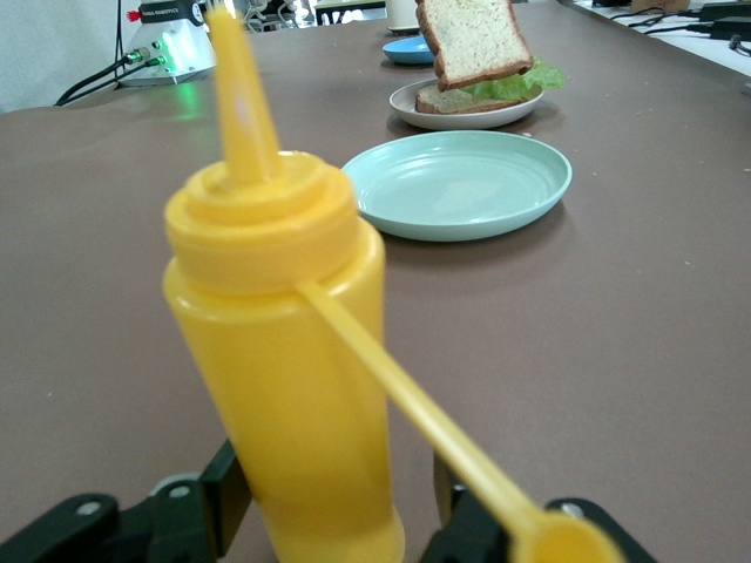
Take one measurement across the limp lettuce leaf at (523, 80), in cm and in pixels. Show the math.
Physical size ~ 10.3 cm
Opposite edges: (482, 97), (557, 68)
Apparent size = sqrt((557 - 482)**2 + (97 - 68)**2) = 80 px
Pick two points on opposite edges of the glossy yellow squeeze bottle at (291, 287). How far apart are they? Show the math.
Physical size ~ 4.1 cm
Opposite edges: (167, 296), (383, 281)
Apparent size = sqrt((383 - 167)**2 + (296 - 281)**2) = 217 px
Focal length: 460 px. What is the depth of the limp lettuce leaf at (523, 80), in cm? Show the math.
Depth = focal length * physical size / apparent size = 460 * 10.3 / 80 = 59.2 cm
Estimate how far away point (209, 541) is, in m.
0.09
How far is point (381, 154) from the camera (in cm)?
45.6
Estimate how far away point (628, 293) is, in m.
0.28
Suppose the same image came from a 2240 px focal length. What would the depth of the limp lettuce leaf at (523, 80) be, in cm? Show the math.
Depth = focal length * physical size / apparent size = 2240 * 10.3 / 80 = 288.4 cm
